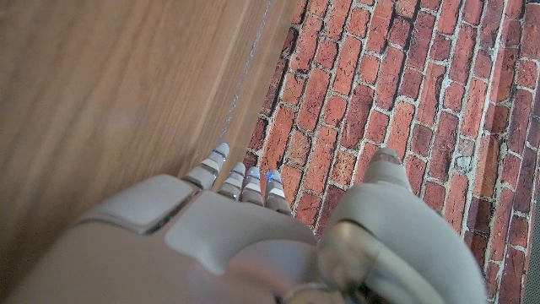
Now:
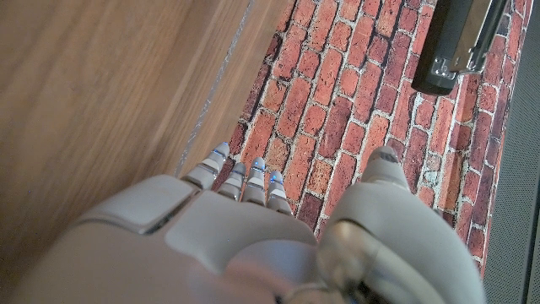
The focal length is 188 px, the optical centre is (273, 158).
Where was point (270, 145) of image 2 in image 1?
[291, 139]
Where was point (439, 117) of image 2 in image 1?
[470, 99]
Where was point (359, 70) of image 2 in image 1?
[380, 56]
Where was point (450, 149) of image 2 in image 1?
[485, 132]
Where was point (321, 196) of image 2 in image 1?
[346, 187]
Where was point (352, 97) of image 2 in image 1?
[373, 84]
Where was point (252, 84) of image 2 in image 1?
[271, 79]
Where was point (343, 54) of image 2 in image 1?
[362, 41]
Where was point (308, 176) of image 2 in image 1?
[331, 168]
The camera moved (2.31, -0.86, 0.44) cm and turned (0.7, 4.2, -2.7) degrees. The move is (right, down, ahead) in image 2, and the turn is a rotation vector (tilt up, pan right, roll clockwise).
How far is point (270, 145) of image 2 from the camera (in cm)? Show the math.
In image 1: (291, 139)
Lens distortion: small
Corrected for the turn = (291, 139) rotated by (-0.7, -4.2, 2.7) degrees = (278, 142)
Disparity in x = 278 − 270 = 8 px, too small to triangulate
Estimated depth ≈ 54.5 cm
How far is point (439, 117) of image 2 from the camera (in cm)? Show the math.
In image 1: (470, 99)
Lens distortion: small
Corrected for the turn = (470, 99) rotated by (-0.7, -4.2, 2.7) degrees = (445, 114)
Disparity in x = 445 − 439 = 6 px, too small to triangulate
Estimated depth ≈ 61.3 cm
